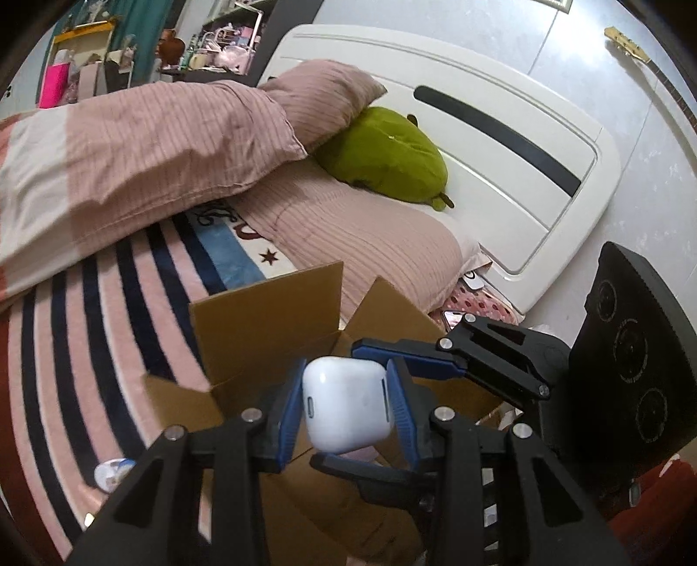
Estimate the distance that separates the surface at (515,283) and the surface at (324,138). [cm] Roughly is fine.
58 centimeters
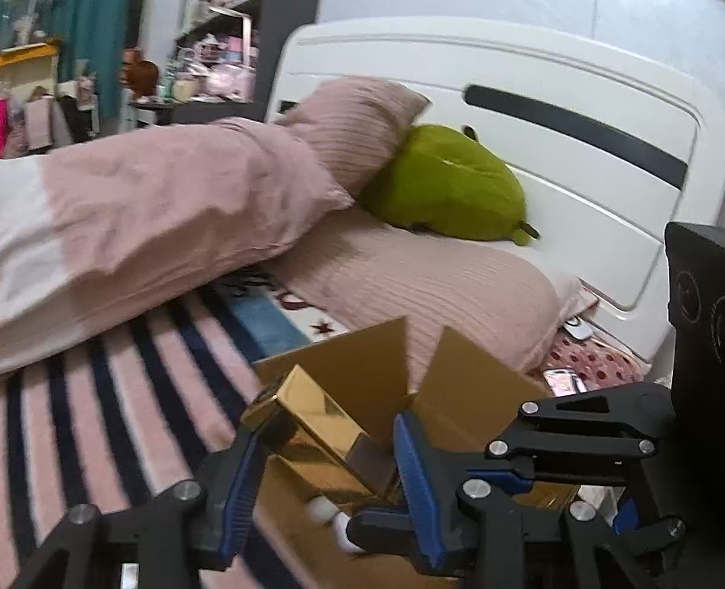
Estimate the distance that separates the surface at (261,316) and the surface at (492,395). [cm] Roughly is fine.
39 centimeters
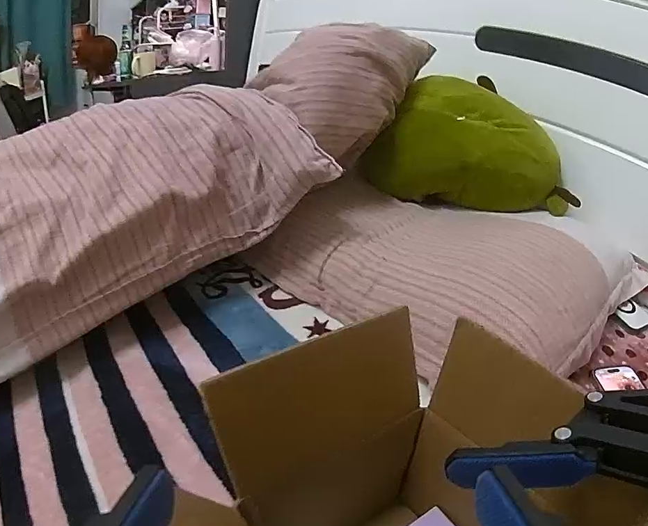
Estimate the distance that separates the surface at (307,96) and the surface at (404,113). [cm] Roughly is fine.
18 centimeters
